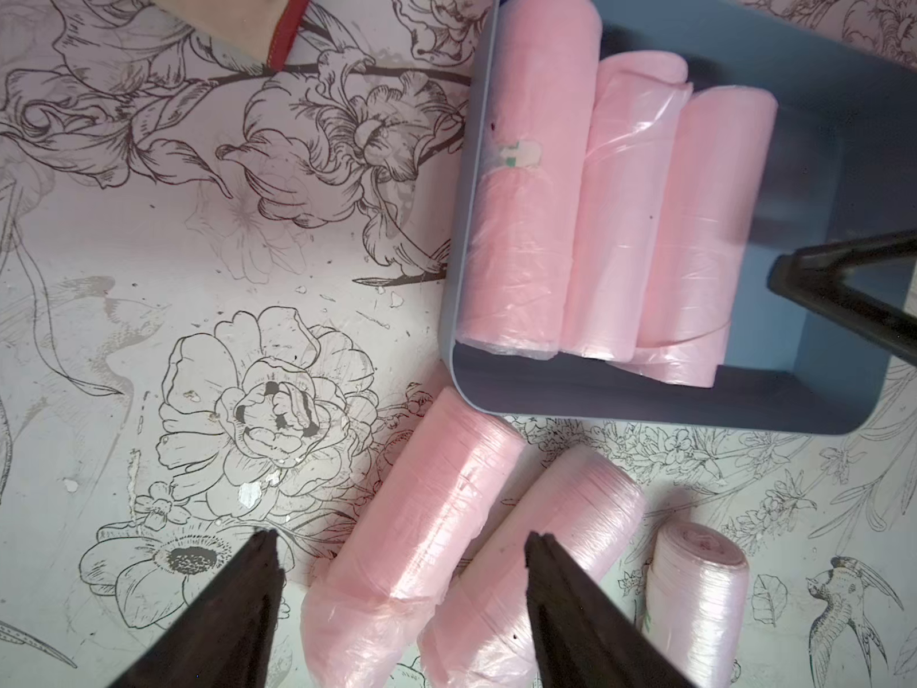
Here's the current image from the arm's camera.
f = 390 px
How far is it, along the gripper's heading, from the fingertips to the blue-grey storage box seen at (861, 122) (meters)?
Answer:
That'd be 0.199 m.
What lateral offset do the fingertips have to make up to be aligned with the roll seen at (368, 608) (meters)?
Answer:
It's 0.017 m left.
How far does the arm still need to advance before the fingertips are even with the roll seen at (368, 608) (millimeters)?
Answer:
39 mm from the fingertips.
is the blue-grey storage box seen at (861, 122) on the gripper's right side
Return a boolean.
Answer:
True
